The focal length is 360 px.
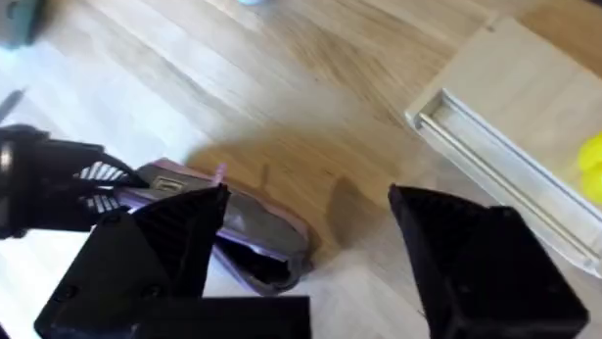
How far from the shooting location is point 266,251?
353mm

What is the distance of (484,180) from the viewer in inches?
12.91

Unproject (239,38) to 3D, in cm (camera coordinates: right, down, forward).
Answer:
(-7.5, -15.9, 43.5)

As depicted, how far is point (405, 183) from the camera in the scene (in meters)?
0.360

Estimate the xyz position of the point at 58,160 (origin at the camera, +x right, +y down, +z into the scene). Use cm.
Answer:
(-22.7, -0.9, 33.8)

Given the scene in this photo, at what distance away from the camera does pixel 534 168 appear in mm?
277

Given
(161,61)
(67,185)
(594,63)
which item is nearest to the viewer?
(594,63)

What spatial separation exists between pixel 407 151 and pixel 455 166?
0.155ft

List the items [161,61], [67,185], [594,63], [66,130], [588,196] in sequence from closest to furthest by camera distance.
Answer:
[588,196] < [594,63] < [67,185] < [161,61] < [66,130]

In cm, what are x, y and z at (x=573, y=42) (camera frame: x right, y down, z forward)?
(23.9, -11.2, 31.1)

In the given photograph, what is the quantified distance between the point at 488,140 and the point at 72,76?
0.571m

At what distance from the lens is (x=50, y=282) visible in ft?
1.793

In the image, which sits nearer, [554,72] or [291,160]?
[554,72]

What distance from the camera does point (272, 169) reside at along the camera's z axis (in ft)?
1.361

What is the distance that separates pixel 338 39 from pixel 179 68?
8.46 inches

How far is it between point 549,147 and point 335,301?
24.6 cm

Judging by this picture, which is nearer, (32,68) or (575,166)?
(575,166)

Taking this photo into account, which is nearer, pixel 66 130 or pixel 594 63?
pixel 594 63

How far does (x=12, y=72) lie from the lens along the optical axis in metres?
0.597

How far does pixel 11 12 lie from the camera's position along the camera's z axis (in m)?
0.546

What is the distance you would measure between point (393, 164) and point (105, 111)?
1.350ft

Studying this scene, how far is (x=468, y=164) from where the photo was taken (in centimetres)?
33.1

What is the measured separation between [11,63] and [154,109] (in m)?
0.322
